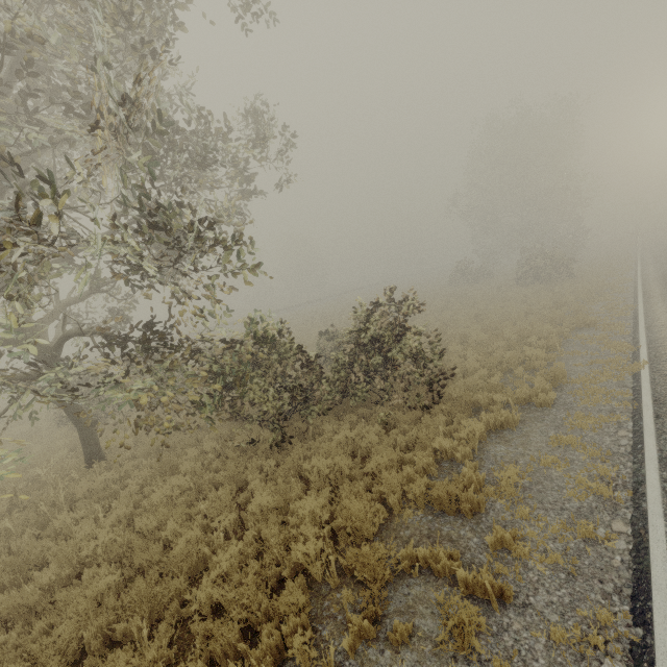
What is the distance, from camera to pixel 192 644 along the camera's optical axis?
477 cm

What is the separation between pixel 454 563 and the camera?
15.7ft

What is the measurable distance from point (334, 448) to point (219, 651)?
437cm

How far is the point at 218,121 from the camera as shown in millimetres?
10492

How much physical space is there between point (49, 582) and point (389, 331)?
29.2 feet

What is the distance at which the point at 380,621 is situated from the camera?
4.41 metres

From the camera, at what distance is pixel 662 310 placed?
14594 millimetres

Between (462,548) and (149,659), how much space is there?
4.55 meters

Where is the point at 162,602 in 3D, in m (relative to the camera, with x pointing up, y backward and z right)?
(-4.25, -5.26, -2.70)

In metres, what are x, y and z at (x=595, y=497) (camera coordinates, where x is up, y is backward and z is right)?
(-2.81, -5.70, 4.48)

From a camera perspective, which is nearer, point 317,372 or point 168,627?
point 168,627

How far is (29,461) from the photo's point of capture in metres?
11.1

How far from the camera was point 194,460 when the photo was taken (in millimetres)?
9359

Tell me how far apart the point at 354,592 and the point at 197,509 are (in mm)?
4211

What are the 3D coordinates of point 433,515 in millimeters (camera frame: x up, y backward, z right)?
(-3278, -6012, 1794)

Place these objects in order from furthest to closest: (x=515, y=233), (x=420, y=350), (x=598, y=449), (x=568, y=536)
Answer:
(x=515, y=233) > (x=420, y=350) > (x=598, y=449) > (x=568, y=536)

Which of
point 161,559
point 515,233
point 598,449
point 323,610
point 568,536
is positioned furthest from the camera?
point 515,233

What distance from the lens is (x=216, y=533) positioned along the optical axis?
6.47 meters

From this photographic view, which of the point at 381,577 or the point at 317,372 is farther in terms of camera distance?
the point at 317,372

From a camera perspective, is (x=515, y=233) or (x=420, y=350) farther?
(x=515, y=233)
